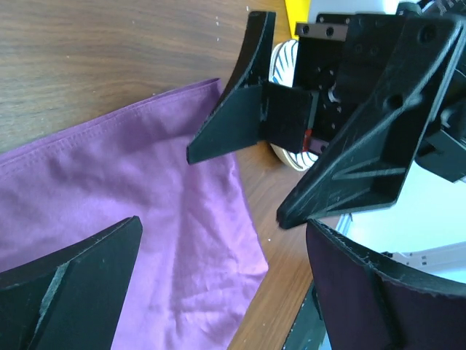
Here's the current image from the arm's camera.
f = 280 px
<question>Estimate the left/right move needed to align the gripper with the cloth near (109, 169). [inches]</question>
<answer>left: 3.3</answer>
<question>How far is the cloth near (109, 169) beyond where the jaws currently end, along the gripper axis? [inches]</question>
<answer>2.3</answer>
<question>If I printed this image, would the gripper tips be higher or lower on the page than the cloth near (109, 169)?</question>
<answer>lower</answer>
